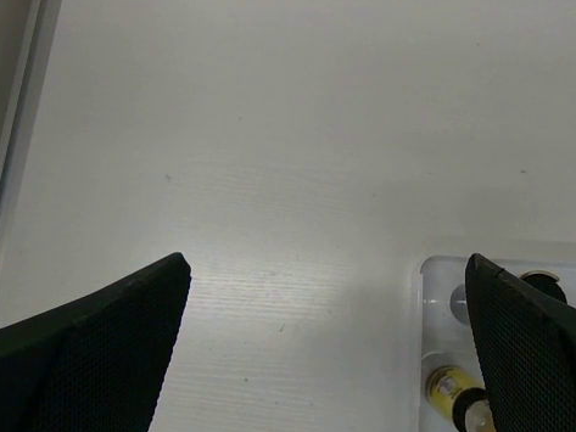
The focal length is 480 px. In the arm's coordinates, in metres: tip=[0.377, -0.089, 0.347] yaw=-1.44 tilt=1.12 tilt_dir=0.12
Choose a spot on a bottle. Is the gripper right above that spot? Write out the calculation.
Bottle: at (456, 396)
Going straight down, the gripper lands at: (329, 304)
Offset right in the picture ≈ 0.099 m
Offset up in the picture ≈ -0.073 m
Picture right, in the arm's axes = (cos(yaw), sin(yaw)) = (cos(-1.44), sin(-1.44)) = (0.130, -0.991)
Picture up, in the arm's axes = (-sin(yaw), cos(yaw)) = (0.991, 0.130)
Move = offset right * picture right + offset up * picture up = 0.099 * (0.130, -0.991) + (-0.073) * (0.991, 0.130) = (-0.059, -0.108) m
Target = tip + move = (0.377, -0.089) + (-0.059, -0.108) = (0.318, -0.197) m
Length of the move = sqrt((-0.059)^2 + (-0.108)^2) = 0.123 m
Lined up (within 0.02 m)? 0.123 >= 0.02, so no
